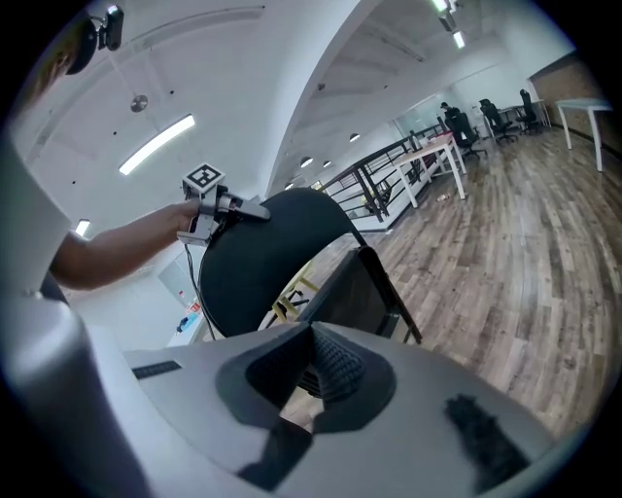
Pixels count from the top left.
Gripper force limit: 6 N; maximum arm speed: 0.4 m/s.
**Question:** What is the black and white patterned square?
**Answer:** A fiducial marker

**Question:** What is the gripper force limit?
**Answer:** The gripper force limit is 6 N.

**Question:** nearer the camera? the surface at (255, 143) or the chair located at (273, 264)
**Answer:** the chair located at (273, 264)

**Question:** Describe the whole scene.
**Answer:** A wide fisheye view shows a bright room with white walls, a wood-look floor and ceiling lights. A black chair stands close to the camera, and a person's arm holds a gripper device against it. Tables, black office chairs and a dark railing are in the background.

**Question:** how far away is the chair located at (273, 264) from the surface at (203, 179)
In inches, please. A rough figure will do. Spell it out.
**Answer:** nine inches

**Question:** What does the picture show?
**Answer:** A person is using hand-held grippers around a black folding chair in a large office-like room.

